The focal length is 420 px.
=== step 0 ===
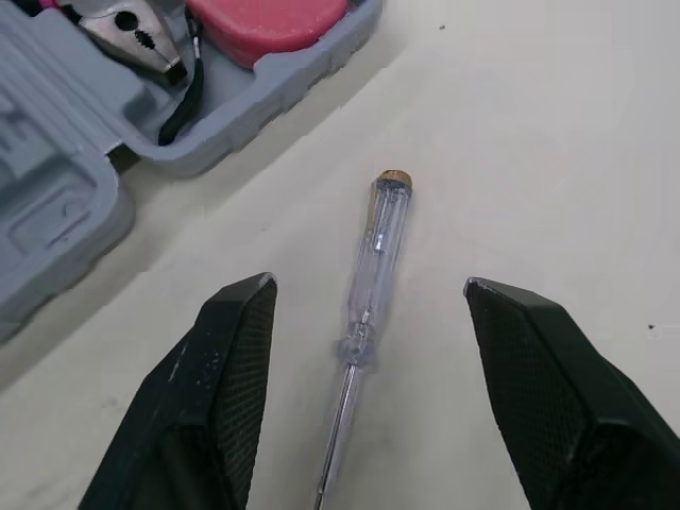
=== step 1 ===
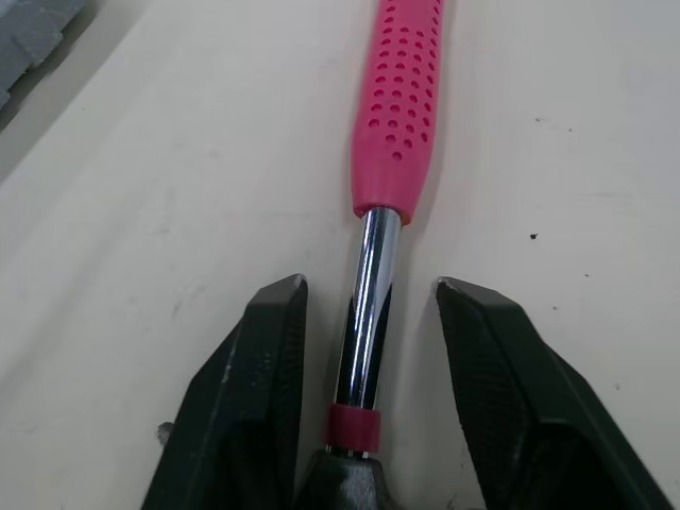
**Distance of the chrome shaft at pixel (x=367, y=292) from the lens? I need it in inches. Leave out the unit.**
4

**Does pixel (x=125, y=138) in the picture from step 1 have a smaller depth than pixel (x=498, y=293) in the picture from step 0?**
no

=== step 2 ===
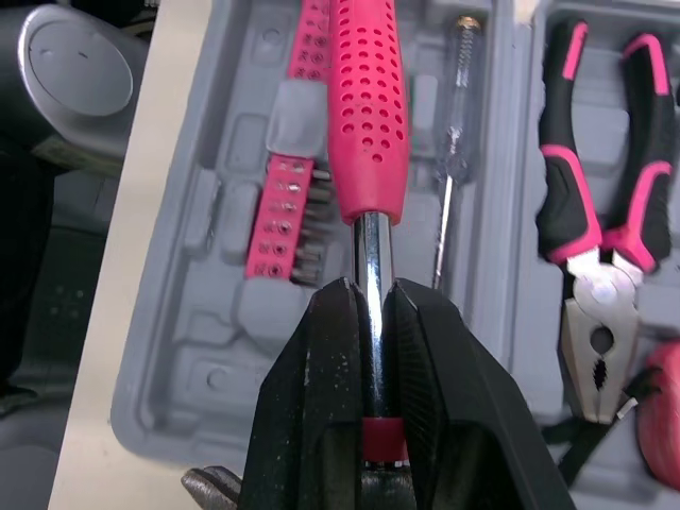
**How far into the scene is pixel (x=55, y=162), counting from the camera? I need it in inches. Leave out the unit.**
10

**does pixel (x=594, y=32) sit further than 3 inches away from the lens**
yes

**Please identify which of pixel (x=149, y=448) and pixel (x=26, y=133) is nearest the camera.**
pixel (x=149, y=448)

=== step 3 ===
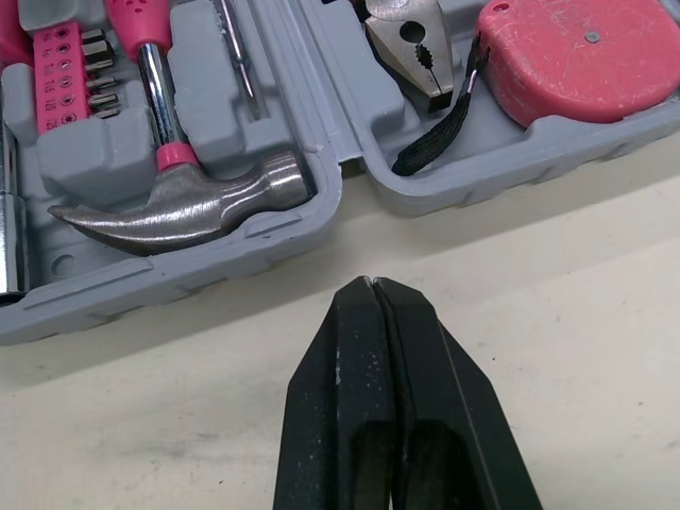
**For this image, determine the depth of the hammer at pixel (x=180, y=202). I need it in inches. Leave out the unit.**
5

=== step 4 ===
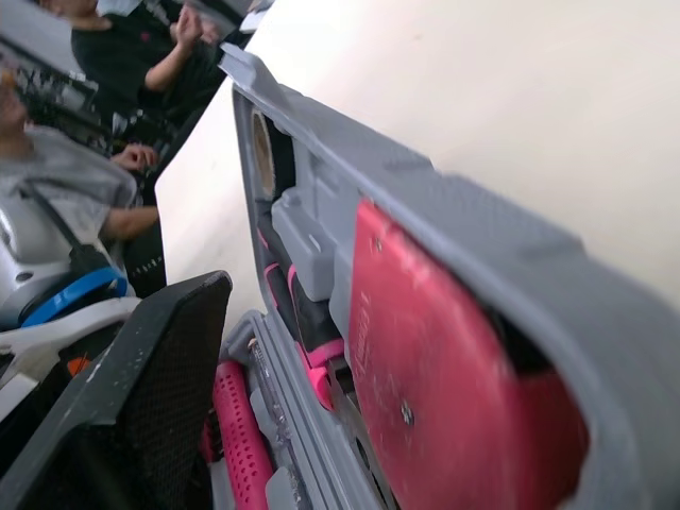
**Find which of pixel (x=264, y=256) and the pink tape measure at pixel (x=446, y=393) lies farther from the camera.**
pixel (x=264, y=256)

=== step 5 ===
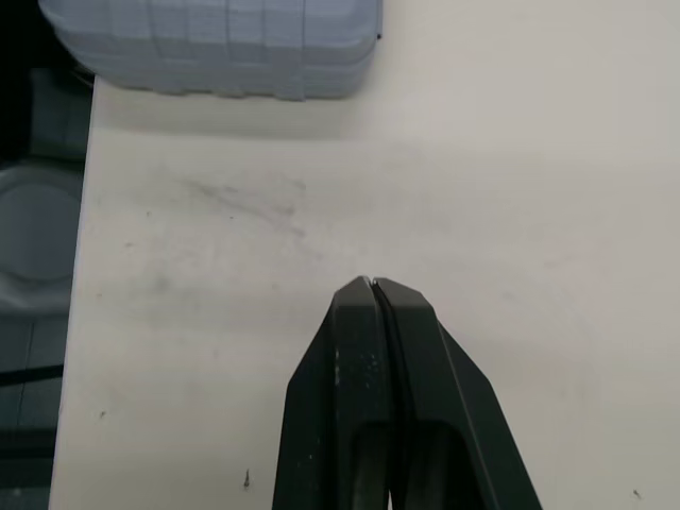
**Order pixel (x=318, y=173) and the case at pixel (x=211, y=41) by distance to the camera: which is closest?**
case at pixel (x=211, y=41)

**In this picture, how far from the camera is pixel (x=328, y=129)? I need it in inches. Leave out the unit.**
7

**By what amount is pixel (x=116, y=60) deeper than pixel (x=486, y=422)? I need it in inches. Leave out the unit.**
4

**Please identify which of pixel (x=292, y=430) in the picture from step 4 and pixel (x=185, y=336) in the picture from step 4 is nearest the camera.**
pixel (x=185, y=336) in the picture from step 4

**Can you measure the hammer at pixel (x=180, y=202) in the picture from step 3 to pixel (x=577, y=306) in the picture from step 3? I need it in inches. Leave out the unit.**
5

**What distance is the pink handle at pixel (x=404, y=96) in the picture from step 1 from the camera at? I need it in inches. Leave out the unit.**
5

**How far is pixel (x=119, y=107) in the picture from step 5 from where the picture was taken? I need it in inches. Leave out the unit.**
7

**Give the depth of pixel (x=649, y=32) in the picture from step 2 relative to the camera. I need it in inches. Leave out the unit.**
7

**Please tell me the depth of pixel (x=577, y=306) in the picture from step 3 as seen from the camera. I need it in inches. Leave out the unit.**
5

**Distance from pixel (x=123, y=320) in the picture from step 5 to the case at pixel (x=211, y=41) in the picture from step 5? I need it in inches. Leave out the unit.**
4

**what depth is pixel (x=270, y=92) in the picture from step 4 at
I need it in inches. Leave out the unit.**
4

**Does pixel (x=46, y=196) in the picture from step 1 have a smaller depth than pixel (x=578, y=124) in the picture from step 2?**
yes

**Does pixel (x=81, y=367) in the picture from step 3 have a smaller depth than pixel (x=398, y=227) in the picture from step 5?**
yes

